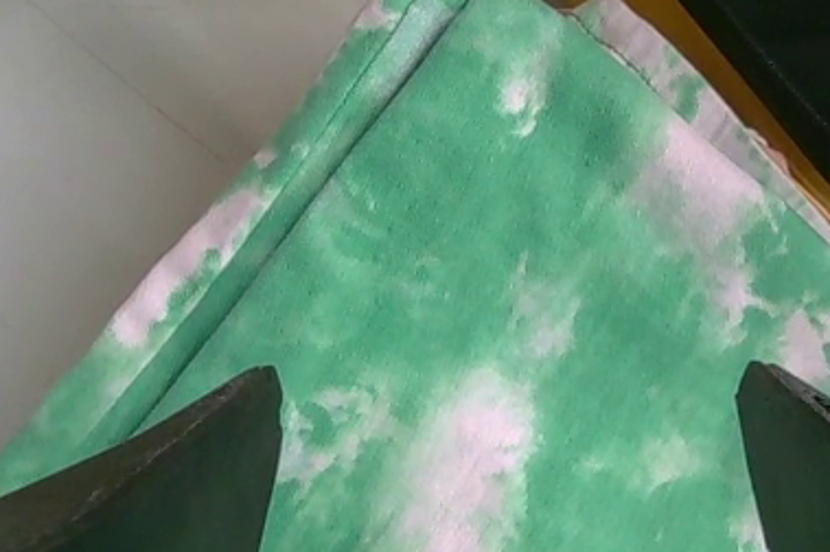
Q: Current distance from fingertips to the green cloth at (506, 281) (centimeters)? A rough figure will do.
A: Around 10 centimeters, I'd say.
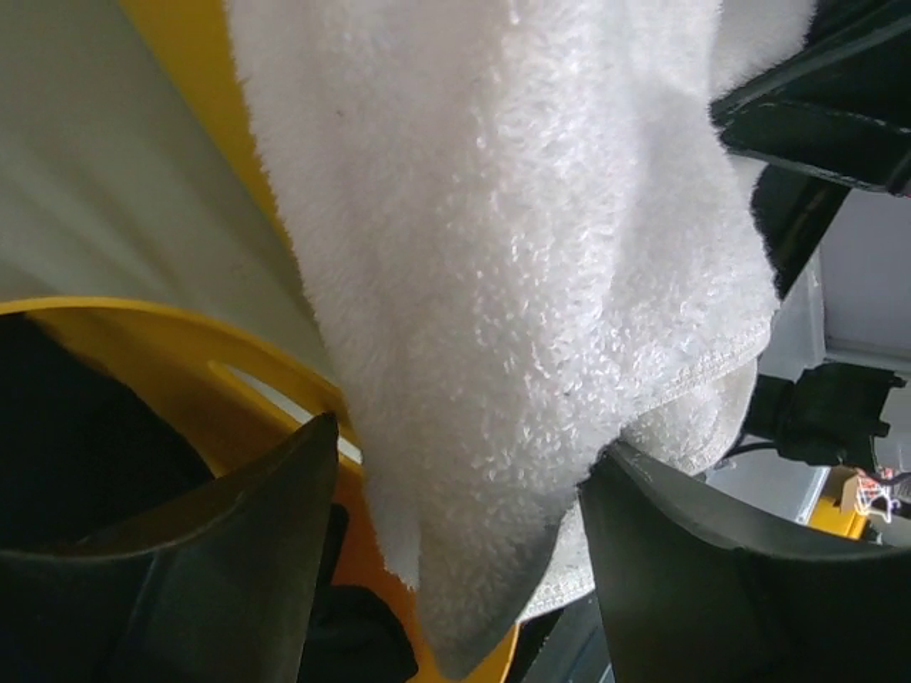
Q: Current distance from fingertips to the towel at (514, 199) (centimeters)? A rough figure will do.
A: Around 7 centimeters, I'd say.
